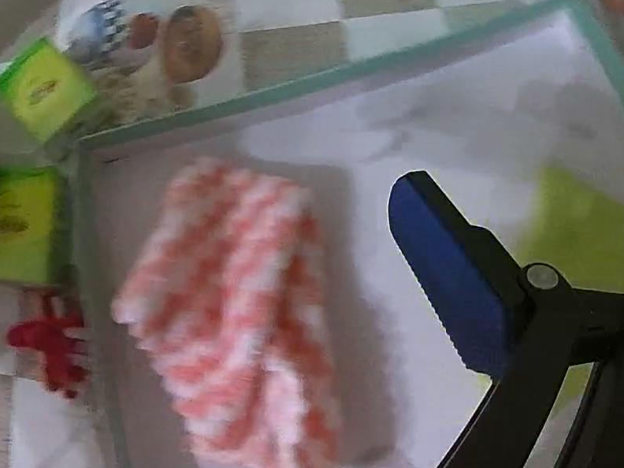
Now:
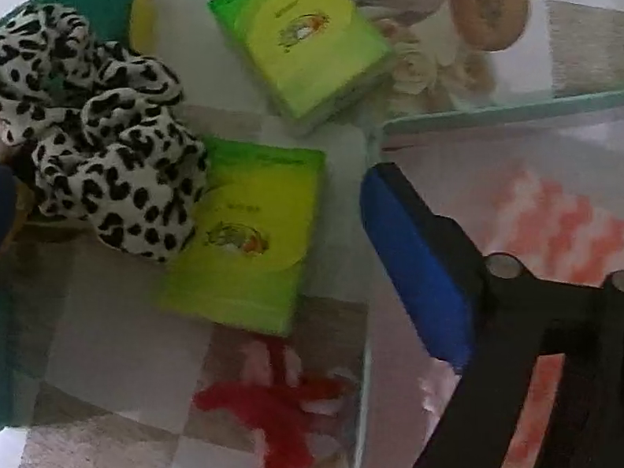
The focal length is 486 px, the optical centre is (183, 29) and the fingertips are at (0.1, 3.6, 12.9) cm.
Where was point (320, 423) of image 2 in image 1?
[79, 345]
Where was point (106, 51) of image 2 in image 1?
out of view
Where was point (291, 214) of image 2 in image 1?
[39, 207]
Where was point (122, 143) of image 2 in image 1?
out of view
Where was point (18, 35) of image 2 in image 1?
out of view
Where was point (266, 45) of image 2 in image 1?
[23, 105]
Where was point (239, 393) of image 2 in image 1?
[24, 329]
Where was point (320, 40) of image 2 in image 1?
[52, 96]
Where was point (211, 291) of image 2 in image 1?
out of view
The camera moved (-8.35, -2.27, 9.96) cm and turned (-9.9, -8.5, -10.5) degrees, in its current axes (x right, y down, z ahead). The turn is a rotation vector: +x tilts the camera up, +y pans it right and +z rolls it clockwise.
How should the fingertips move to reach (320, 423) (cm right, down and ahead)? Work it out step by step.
In image 1: (79, 345)
Lens distortion: too large to triangulate
Depth ≈ 11.1 cm
Right of the camera ≈ 4.3 cm
Down from the camera ≈ 12.4 cm
Offset = (right, down, depth) - fingertips = (4.3, 12.4, 11.1) - (0.1, 3.6, 12.9) = (4.2, 8.8, -1.8) cm
Between the fingers? no
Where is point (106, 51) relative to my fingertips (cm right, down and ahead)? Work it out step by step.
In image 1: out of view, so can't triangulate
Depth ≈ 15.7 cm
Right of the camera = (x - centre x) × depth / focal length = (106 - 183) × 15.7 / 486 = -2.5 cm
Down from the camera = (y - centre y) × depth / focal length = (51 - 29) × 15.7 / 486 = 0.7 cm
Offset = (right, down, depth) - fingertips = (-2.5, 0.7, 15.7) - (0.1, 3.6, 12.9) = (-2.6, -2.9, 2.8) cm
Between the fingers? no
